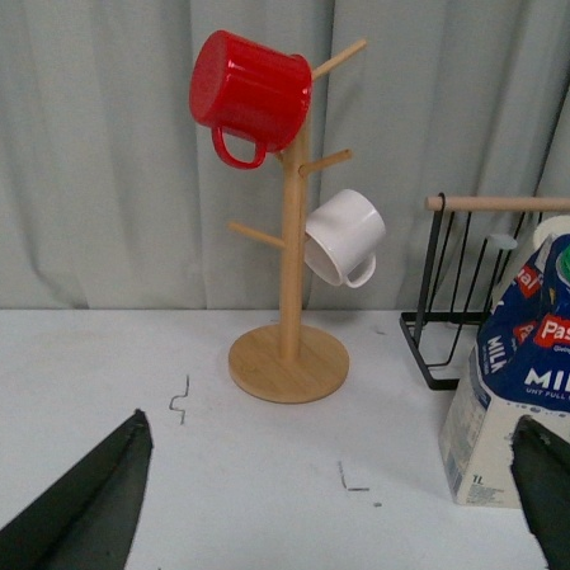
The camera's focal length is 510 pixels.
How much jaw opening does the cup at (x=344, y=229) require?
I'd estimate 9 cm.
